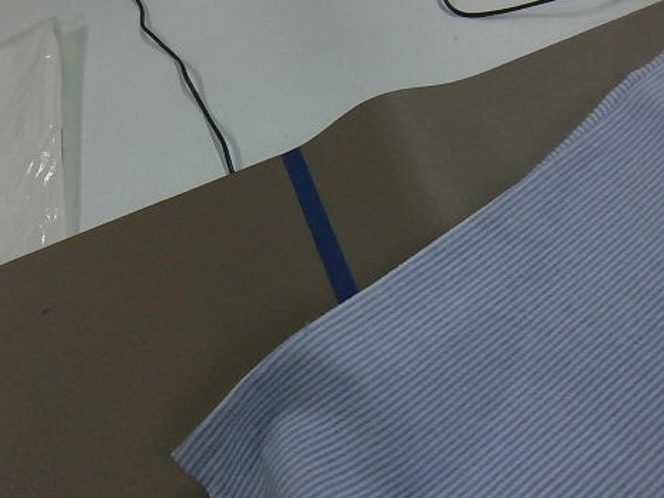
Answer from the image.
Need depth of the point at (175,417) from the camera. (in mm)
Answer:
274mm
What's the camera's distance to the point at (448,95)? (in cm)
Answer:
33.8cm
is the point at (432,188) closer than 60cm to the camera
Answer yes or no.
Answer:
yes
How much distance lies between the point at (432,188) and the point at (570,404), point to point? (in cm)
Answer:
11.9cm
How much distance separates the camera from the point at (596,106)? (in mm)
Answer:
314mm
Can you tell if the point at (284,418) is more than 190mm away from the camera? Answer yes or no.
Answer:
yes
